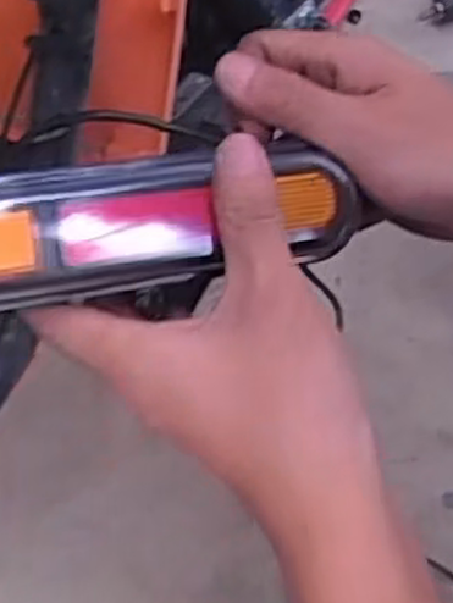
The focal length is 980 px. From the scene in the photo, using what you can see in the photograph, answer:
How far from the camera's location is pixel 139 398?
0.320m

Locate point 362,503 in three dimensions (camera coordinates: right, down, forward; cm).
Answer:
(4.1, 6.0, 30.3)

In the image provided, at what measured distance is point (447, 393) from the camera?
847 mm

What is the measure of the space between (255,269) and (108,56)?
0.308 metres

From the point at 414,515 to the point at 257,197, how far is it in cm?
55.0

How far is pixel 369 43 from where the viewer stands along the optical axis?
1.188 ft

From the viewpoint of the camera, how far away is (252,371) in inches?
12.16

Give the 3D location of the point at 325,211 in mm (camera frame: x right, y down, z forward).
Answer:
(35, -32, 347)

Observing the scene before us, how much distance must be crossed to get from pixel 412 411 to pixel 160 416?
0.559 metres

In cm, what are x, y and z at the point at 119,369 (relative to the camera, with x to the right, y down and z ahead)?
(-3.4, 2.1, 32.3)

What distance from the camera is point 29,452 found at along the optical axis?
2.871 ft

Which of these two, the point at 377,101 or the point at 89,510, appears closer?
the point at 377,101

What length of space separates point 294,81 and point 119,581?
23.17 inches

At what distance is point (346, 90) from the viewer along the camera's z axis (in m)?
0.357

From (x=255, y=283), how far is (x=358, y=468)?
0.065m

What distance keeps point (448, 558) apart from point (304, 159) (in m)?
0.528

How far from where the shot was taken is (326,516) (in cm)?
30.1

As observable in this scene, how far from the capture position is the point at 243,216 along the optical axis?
12.67 inches

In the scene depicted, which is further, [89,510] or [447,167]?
[89,510]

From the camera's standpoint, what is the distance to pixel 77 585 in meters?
0.847
